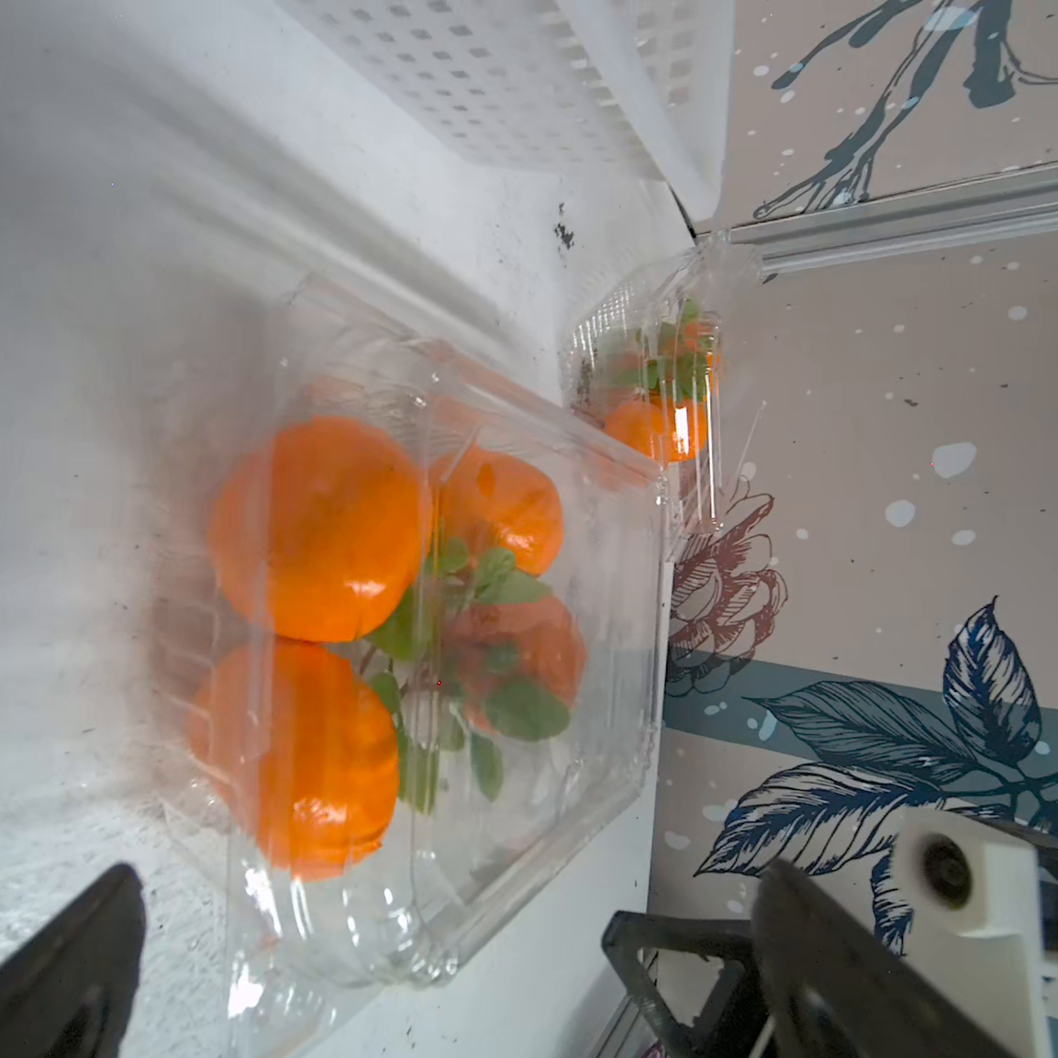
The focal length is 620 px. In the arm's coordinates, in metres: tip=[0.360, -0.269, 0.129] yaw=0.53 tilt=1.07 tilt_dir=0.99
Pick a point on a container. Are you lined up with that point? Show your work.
Container: pixel (391, 762)
Going straight down, the gripper lands at: (63, 738)
Error right in the image ≈ 0.051 m
Error up in the image ≈ -0.010 m
Image right, in the arm's axes = (cos(yaw), sin(yaw)) = (cos(0.53), sin(0.53)) = (0.863, 0.506)
Image up, in the arm's axes = (-sin(yaw), cos(yaw)) = (-0.506, 0.863)
Move = error right × image right + error up × image up = 0.051 × (0.863, 0.506) + (-0.010) × (-0.506, 0.863) = (0.049, 0.017) m
Target = tip + move = (0.360, -0.269) + (0.049, 0.017) = (0.409, -0.252) m
Length of the move = √(0.049² + 0.017²) = 0.052 m
Lined up (within 0.02 m)? 0.052 ≥ 0.02, so no
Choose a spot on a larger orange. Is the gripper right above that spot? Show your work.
Larger orange: pixel (330, 560)
Going straight down, the gripper lands at: (63, 738)
Error right in the image ≈ 0.035 m
Error up in the image ≈ 0.042 m
Image right, in the arm's axes = (cos(yaw), sin(yaw)) = (cos(0.53), sin(0.53)) = (0.863, 0.506)
Image up, in the arm's axes = (-sin(yaw), cos(yaw)) = (-0.506, 0.863)
Move = error right × image right + error up × image up = 0.035 × (0.863, 0.506) + 0.042 × (-0.506, 0.863) = (0.009, 0.054) m
Target = tip + move = (0.360, -0.269) + (0.009, 0.054) = (0.369, -0.215) m
Length of the move = √(0.009² + 0.054²) = 0.055 m
Lined up (within 0.02 m)? 0.055 ≥ 0.02, so no
